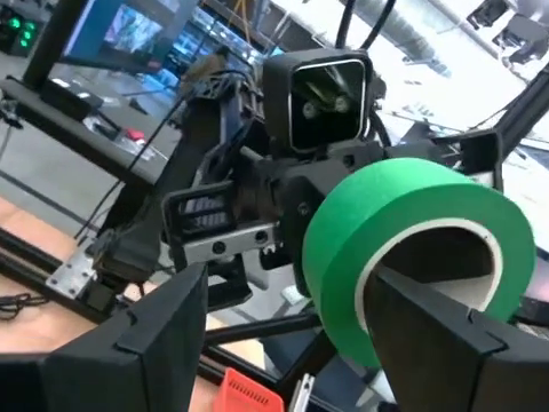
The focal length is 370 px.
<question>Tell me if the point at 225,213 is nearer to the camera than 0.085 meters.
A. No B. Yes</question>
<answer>A</answer>
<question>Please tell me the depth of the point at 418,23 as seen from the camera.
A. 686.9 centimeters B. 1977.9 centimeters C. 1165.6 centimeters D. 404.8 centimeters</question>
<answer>D</answer>
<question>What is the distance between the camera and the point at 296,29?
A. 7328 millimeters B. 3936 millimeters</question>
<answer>B</answer>
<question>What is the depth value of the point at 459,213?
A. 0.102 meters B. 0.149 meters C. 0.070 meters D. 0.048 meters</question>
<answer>A</answer>
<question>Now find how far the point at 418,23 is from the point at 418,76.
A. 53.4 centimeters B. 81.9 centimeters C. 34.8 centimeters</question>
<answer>A</answer>
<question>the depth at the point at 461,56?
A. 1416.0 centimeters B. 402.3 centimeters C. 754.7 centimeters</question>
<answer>B</answer>
